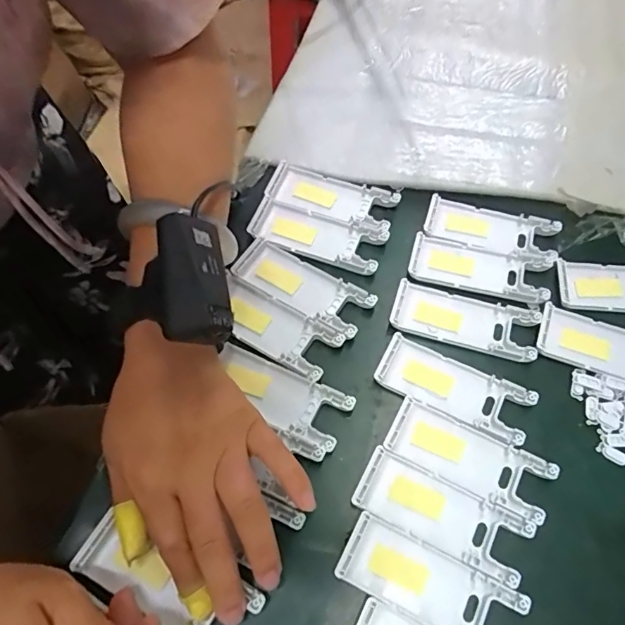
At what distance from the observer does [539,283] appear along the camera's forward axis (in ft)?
1.107

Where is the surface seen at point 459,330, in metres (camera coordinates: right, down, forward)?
(0.108, 0.013, 0.331)

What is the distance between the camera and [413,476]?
29.1cm

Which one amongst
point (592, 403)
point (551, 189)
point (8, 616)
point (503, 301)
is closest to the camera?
point (8, 616)

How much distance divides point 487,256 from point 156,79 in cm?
25.8

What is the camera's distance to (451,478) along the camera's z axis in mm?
287

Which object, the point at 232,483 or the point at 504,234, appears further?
the point at 504,234

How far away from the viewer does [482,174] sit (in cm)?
38.2

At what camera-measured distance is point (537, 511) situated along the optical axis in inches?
10.42

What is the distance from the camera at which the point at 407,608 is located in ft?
0.851

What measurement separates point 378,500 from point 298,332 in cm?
12.9

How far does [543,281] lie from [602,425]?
0.112 meters

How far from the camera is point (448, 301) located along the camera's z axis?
344 millimetres

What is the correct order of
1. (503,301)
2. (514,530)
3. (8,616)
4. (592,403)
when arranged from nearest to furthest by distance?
(8,616) < (514,530) < (592,403) < (503,301)

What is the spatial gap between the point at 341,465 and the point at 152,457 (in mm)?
116

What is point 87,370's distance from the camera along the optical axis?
65.2 centimetres

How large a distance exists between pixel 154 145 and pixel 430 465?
27.1 centimetres

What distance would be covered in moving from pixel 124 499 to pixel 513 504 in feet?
0.749

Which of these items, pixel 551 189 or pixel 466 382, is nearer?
pixel 466 382

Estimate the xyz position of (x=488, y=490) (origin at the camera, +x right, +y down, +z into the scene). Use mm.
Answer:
(111, 112, 279)

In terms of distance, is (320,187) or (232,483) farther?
(320,187)

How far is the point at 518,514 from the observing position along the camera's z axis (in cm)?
26.8

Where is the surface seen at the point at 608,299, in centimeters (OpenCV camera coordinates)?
(22.4, -1.0, 33.2)
